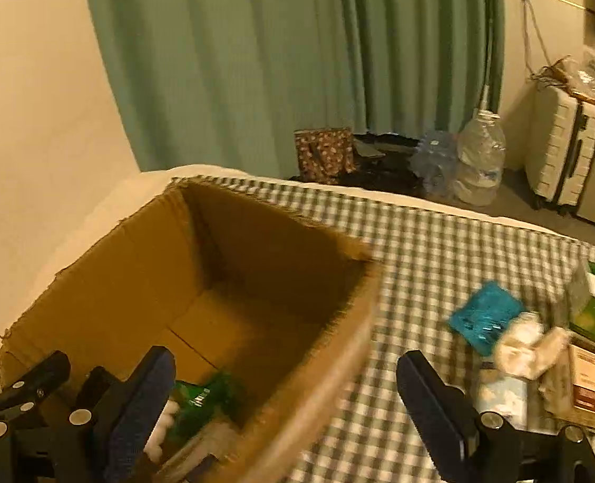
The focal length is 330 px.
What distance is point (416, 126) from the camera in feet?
6.11

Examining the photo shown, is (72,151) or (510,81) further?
(510,81)

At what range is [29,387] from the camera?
0.334 feet

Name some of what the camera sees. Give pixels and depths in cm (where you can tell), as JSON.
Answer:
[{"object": "teal packet", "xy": [485, 316], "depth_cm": 30.8}, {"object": "green-checked cloth", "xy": [393, 463], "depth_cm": 22.1}, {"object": "suitcase", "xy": [562, 153]}]

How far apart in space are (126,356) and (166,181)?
356mm

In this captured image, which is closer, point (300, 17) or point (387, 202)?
point (387, 202)

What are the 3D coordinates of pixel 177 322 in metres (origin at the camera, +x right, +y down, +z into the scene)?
(-0.141, 0.094, 0.355)

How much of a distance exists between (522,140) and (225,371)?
1976 millimetres

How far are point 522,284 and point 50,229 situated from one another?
728 millimetres

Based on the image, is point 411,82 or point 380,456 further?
point 411,82

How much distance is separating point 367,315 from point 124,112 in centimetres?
75.0

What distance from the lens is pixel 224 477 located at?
0.406ft

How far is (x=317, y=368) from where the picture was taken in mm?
168

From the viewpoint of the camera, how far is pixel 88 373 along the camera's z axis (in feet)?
0.89

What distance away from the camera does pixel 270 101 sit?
3.684 ft

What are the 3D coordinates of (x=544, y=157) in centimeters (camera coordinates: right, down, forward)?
(120.2, -43.1, 121.0)

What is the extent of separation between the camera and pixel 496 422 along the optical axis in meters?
0.06

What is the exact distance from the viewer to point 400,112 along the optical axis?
6.061ft
